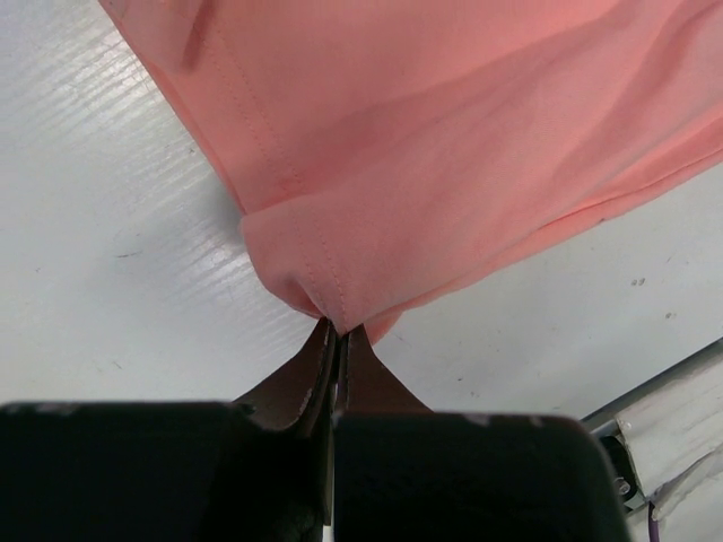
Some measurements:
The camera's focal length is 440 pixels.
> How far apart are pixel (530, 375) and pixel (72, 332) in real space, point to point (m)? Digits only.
0.242
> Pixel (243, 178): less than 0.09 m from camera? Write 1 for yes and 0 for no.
0
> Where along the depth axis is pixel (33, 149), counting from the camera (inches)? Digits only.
6.2
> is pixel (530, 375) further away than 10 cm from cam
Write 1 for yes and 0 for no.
1
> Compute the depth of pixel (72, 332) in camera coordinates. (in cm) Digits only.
19.0
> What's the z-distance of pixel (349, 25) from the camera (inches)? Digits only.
6.2
